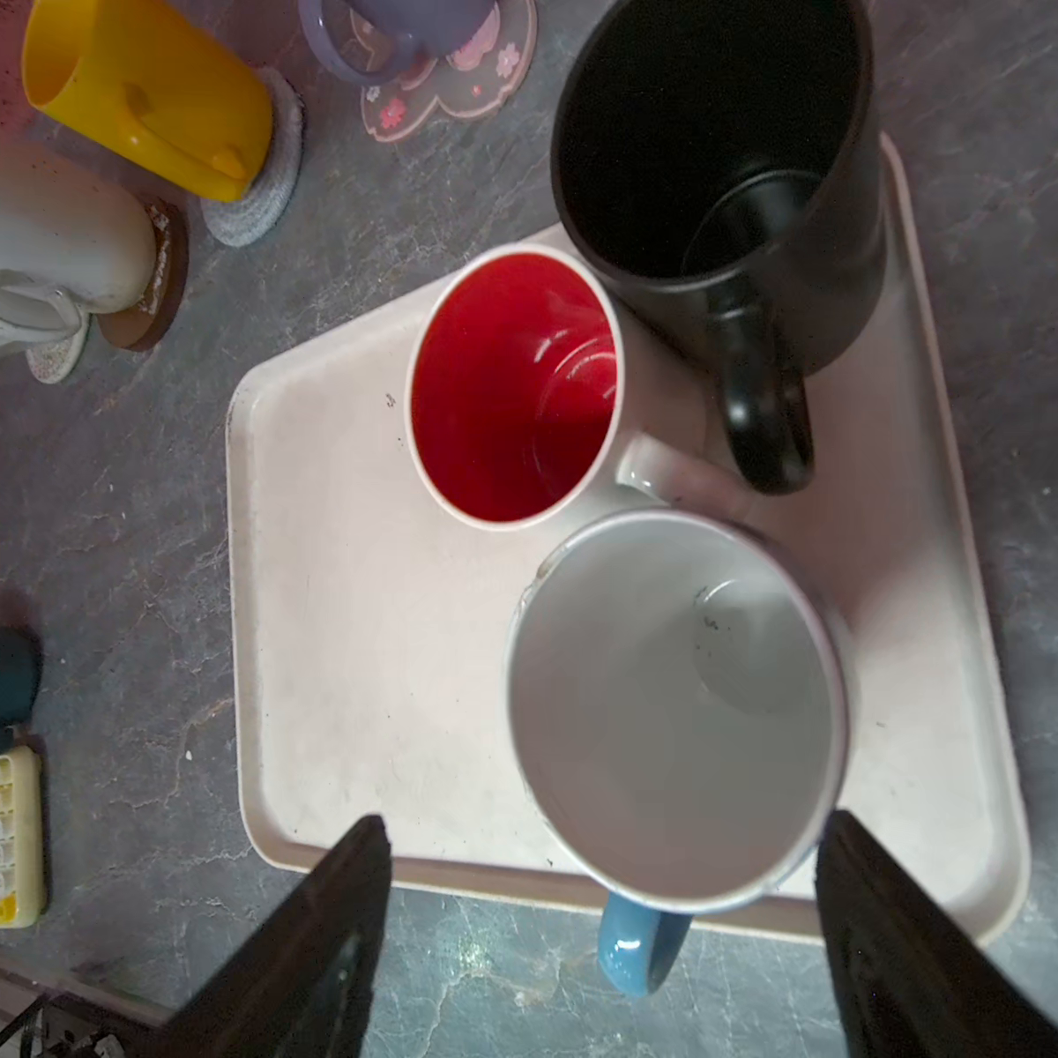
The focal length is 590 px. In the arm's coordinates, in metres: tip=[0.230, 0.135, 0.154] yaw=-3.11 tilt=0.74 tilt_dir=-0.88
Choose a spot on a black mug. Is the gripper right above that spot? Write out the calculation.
Black mug: at (716, 130)
Going straight down, the gripper lands at: (789, 700)
Offset right in the picture ≈ -0.009 m
Offset up in the picture ≈ 0.182 m
Picture right, in the arm's axes = (cos(yaw), sin(yaw)) = (cos(-3.11), sin(-3.11)) = (-1.000, -0.032)
Picture up, in the arm's axes = (-sin(yaw), cos(yaw)) = (0.032, -1.000)
Move = offset right * picture right + offset up * picture up = -0.009 * (-1.000, -0.032) + 0.182 * (0.032, -1.000) = (0.015, -0.182) m
Target = tip + move = (0.230, 0.135) + (0.015, -0.182) = (0.245, -0.047) m
Distance to move = sqrt(0.015^2 + (-0.182)^2) = 0.183 m
Lined up (within 0.02 m)? 0.183 >= 0.02, so no
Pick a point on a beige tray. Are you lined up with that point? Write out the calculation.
Beige tray: at (375, 592)
Going straight down, the gripper lands at: (789, 700)
Offset right in the picture ≈ -0.215 m
Offset up in the picture ≈ 0.035 m
Picture right, in the arm's axes = (cos(yaw), sin(yaw)) = (cos(-3.11), sin(-3.11)) = (-1.000, -0.032)
Picture up, in the arm's axes = (-sin(yaw), cos(yaw)) = (0.032, -1.000)
Move = offset right * picture right + offset up * picture up = -0.215 * (-1.000, -0.032) + 0.035 * (0.032, -1.000) = (0.216, -0.028) m
Target = tip + move = (0.230, 0.135) + (0.216, -0.028) = (0.446, 0.107) m
Distance to move = sqrt(0.216^2 + (-0.028)^2) = 0.218 m
Lined up (within 0.02 m)? 0.218 >= 0.02, so no
